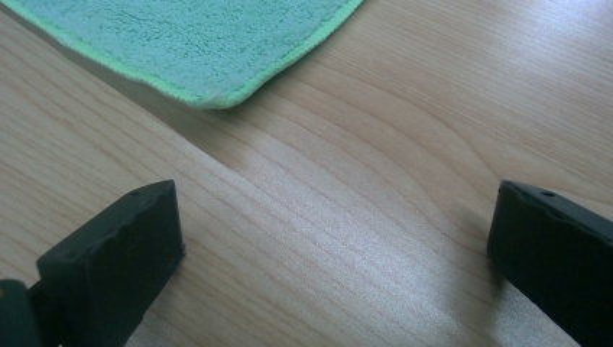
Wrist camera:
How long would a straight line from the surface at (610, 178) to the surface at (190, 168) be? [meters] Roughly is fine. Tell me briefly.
Roughly 0.15 m.
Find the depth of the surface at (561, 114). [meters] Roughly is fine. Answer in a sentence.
The surface at (561, 114) sits about 0.12 m away.
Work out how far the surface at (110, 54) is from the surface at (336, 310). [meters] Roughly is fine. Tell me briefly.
approx 0.13 m
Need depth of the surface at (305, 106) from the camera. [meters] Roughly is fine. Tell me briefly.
Close to 0.12 m.
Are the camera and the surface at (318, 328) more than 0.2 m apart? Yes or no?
No.
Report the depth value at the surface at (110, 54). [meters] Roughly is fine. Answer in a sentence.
Its depth is about 0.13 m.
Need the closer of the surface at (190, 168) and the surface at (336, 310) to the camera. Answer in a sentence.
The surface at (336, 310) is nearer.
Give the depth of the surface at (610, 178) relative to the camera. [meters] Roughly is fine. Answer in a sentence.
I'd say 0.11 m.
